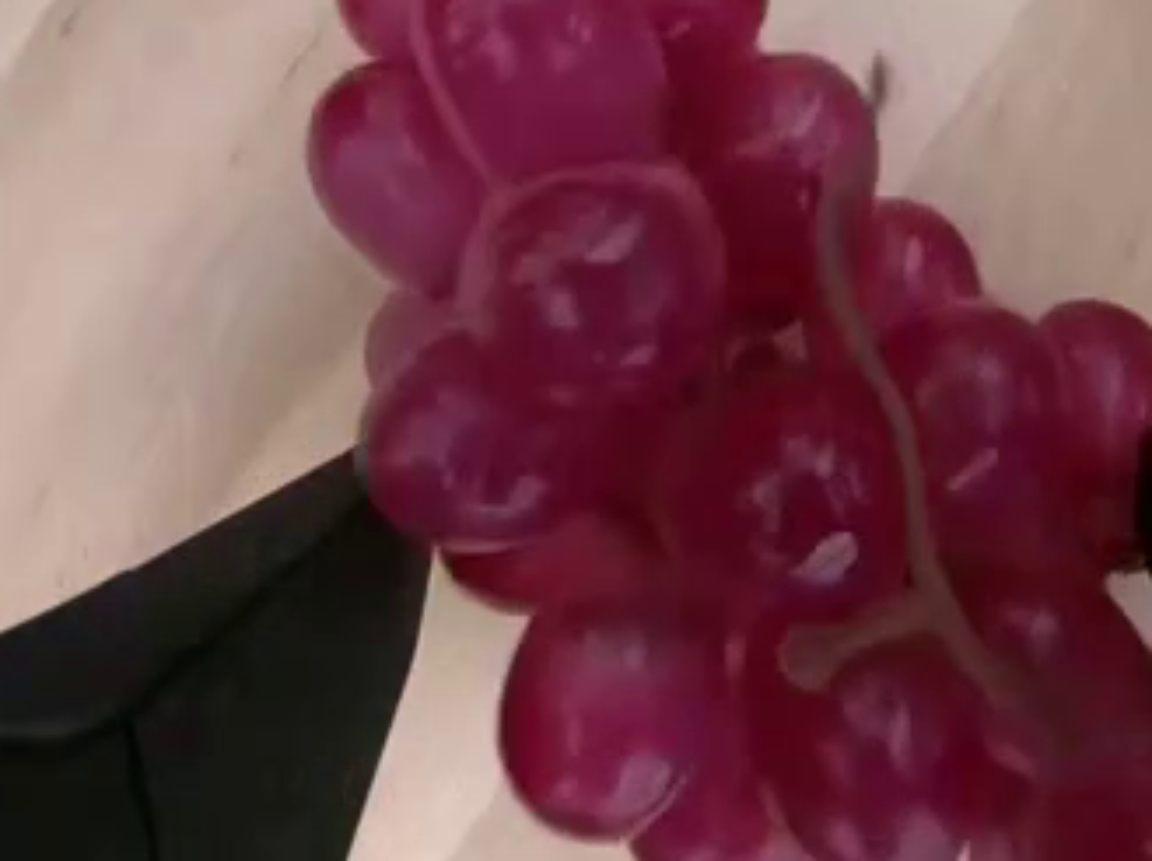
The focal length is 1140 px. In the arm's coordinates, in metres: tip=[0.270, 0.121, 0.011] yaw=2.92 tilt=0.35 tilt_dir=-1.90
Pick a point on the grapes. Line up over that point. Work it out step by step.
Grapes: at (754, 509)
Spot straight below the gripper: (804, 464)
Gap right in the image: about -0.007 m
Gap up in the image: about 0.002 m
Image right, in the arm's axes = (cos(yaw), sin(yaw)) = (cos(2.92), sin(2.92)) = (-0.976, 0.220)
Image up, in the arm's axes = (-sin(yaw), cos(yaw)) = (-0.220, -0.976)
Move = gap right * image right + gap up * image up = -0.007 * (-0.976, 0.220) + 0.002 * (-0.220, -0.976) = (0.006, -0.003) m
Goal = tip + move = (0.270, 0.121) + (0.006, -0.003) = (0.276, 0.118) m
Length of the move = sqrt(0.006^2 + (-0.003)^2) = 0.007 m
Already lined up (within 0.02 m)? 0.007 < 0.02, so yes
